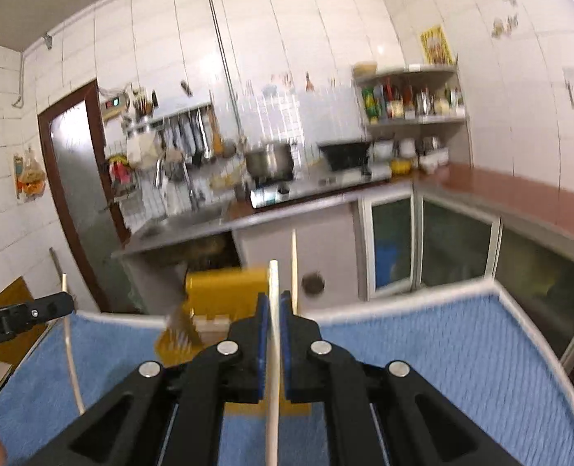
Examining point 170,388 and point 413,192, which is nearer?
point 170,388

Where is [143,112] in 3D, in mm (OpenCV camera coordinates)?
(-872, -748, 1244)

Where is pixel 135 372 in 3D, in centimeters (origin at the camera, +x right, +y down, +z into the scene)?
(-4.6, 4.4, 5.9)

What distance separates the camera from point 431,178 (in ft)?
3.69

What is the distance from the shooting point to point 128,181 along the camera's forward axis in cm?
136.8

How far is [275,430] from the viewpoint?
0.278ft

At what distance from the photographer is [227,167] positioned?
1492 millimetres

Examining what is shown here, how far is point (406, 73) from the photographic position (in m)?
1.31

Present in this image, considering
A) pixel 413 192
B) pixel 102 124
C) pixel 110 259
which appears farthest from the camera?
pixel 110 259

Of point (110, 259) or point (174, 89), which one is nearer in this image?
point (174, 89)

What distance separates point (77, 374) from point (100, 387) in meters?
0.09

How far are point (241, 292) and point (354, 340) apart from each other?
0.19 metres

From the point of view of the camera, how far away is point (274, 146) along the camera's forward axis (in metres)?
1.16

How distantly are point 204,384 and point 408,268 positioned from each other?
1.46 meters

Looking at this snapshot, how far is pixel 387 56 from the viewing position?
1455 millimetres

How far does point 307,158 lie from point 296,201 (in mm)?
598

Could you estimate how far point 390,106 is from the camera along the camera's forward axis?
4.400 feet

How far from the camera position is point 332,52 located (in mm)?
1398

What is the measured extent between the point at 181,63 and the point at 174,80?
0.13 meters

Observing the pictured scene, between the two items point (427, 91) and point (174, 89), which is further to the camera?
point (174, 89)

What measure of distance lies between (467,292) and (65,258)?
7.868ft

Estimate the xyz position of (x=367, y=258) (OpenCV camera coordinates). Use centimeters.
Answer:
(40.6, 12.7, 122.9)

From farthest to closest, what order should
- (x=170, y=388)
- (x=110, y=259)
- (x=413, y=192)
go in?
(x=110, y=259) → (x=413, y=192) → (x=170, y=388)
